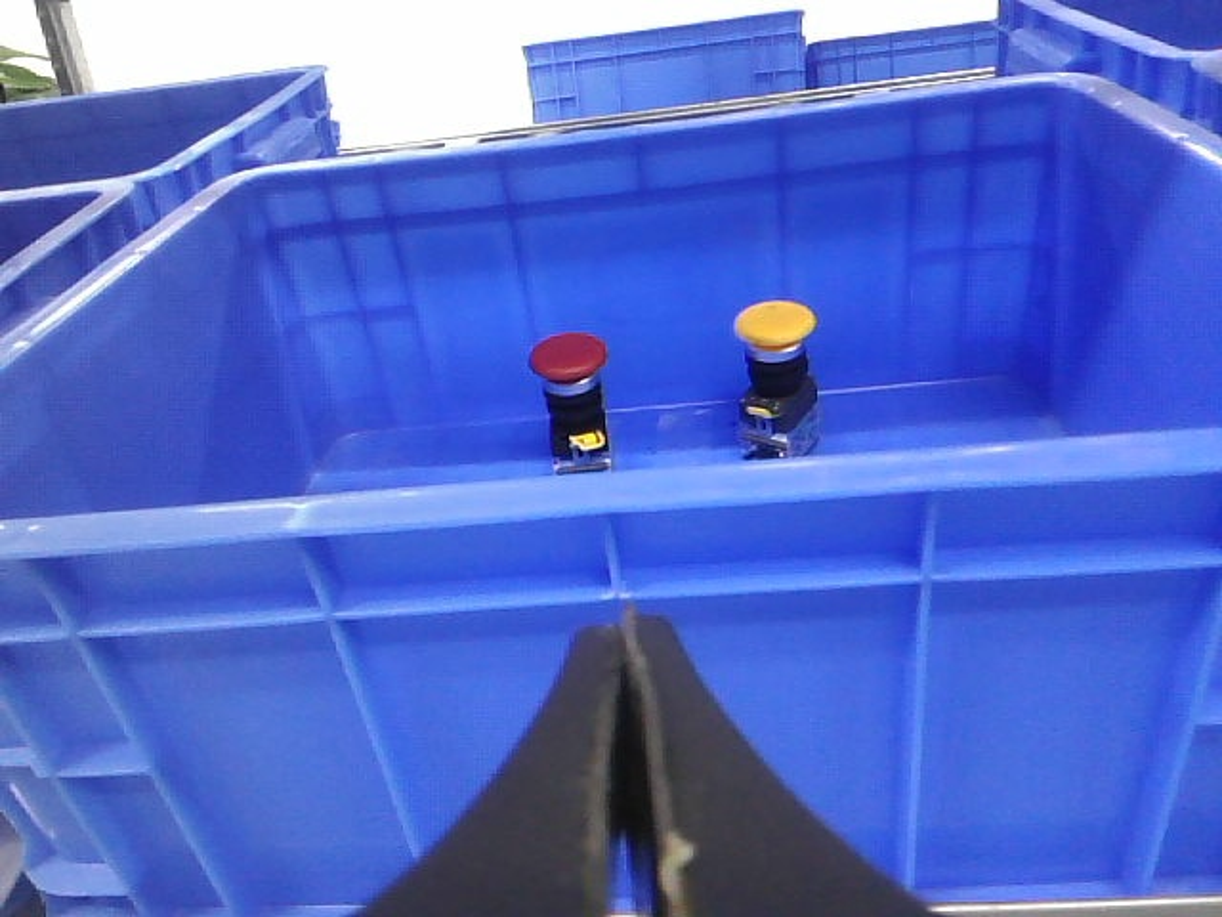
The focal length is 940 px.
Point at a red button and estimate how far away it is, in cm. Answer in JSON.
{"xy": [566, 358], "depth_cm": 45.6}
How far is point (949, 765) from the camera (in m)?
0.244
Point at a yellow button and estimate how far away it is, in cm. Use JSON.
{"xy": [778, 323], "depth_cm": 45.1}
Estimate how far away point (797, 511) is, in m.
0.204
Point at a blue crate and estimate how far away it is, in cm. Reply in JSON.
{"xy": [728, 58], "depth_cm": 149.2}
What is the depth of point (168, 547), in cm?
21.0
